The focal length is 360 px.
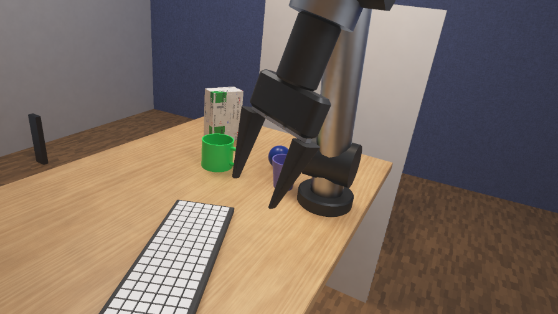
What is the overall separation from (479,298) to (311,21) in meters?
2.102

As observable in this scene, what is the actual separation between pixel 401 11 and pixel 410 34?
9.1 centimetres

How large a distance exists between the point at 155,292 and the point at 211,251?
0.127 m

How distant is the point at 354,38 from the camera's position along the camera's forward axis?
637 millimetres

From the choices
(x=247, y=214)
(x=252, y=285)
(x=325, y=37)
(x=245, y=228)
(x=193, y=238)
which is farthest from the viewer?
(x=247, y=214)

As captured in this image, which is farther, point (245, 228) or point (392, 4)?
point (245, 228)

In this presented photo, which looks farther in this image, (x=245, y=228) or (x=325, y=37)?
(x=245, y=228)

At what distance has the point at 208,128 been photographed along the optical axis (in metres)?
1.136

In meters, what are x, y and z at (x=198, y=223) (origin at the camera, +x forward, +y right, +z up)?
(0.719, -0.161, -0.135)

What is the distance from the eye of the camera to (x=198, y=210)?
761 millimetres

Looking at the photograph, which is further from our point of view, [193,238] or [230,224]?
[230,224]

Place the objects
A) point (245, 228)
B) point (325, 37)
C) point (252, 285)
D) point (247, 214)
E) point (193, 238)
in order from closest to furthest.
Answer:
1. point (325, 37)
2. point (252, 285)
3. point (193, 238)
4. point (245, 228)
5. point (247, 214)

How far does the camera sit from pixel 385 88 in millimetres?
1454

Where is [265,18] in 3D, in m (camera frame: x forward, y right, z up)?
(1.596, -0.060, 0.619)

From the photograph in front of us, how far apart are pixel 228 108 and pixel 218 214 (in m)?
0.458

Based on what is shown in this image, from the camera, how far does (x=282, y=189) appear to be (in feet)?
1.436

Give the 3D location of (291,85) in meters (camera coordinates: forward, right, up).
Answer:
(0.420, 0.014, 0.085)

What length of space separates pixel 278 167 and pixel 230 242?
248mm

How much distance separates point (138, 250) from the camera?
651mm

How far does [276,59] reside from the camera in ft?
5.366

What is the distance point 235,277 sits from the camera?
616mm

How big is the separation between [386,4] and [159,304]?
19.66 inches

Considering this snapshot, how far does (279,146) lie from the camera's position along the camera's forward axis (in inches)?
39.81
